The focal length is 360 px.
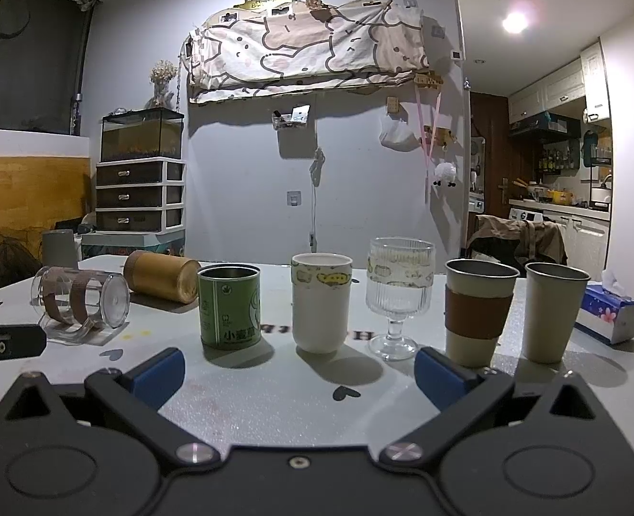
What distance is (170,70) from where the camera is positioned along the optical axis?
48.44 inches

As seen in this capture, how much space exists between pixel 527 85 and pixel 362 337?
3.19 metres

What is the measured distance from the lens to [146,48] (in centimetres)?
130.2

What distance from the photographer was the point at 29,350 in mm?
147

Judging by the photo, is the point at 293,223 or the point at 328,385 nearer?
the point at 328,385

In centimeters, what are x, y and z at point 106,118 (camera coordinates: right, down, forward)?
(-85.7, -57.8, 120.0)

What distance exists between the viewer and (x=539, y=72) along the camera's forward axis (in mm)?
2131

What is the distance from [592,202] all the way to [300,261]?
227.0 cm

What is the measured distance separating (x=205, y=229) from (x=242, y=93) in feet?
1.88

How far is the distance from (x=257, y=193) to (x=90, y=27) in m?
1.36

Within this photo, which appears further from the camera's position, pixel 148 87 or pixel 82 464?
pixel 148 87

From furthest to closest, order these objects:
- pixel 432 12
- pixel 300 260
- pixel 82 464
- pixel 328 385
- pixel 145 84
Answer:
pixel 145 84
pixel 432 12
pixel 300 260
pixel 328 385
pixel 82 464

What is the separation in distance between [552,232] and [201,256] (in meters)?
1.46

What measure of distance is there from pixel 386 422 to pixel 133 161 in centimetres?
128.3

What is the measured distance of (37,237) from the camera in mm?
1123

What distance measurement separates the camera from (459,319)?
0.34 meters

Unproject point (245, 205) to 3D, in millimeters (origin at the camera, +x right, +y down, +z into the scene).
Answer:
(-284, -211, 1397)

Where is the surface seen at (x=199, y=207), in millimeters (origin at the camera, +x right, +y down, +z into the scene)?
(-486, -210, 1420)

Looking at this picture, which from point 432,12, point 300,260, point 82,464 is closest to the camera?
point 82,464

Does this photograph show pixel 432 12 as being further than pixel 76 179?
No

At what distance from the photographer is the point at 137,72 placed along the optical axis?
1328mm

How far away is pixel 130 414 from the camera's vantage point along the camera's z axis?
64 mm

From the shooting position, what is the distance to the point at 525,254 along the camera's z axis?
4.073 ft
